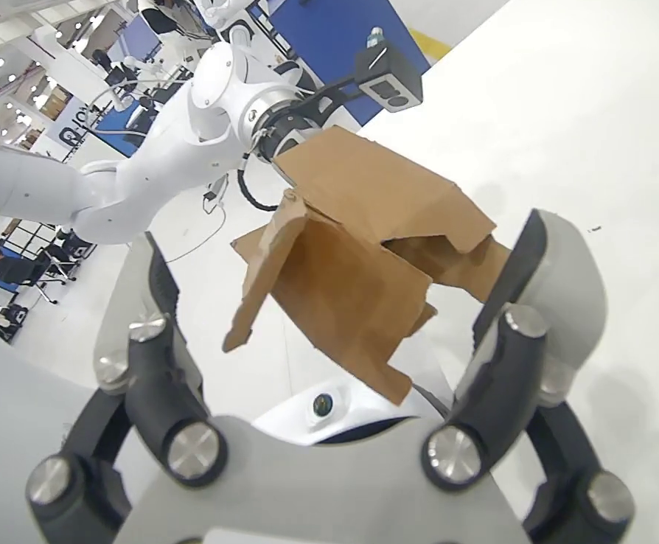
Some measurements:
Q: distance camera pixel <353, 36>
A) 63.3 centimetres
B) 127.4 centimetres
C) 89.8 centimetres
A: B) 127.4 centimetres
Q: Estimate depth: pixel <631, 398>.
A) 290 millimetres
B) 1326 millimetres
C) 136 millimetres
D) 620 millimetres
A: A) 290 millimetres
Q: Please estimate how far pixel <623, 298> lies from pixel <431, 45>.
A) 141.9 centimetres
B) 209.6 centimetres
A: B) 209.6 centimetres
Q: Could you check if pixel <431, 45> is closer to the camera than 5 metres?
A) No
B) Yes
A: B) Yes
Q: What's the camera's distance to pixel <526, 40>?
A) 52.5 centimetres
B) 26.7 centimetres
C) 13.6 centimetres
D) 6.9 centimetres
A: A) 52.5 centimetres
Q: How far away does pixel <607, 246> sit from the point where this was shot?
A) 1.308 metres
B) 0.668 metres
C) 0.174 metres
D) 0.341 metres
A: D) 0.341 metres
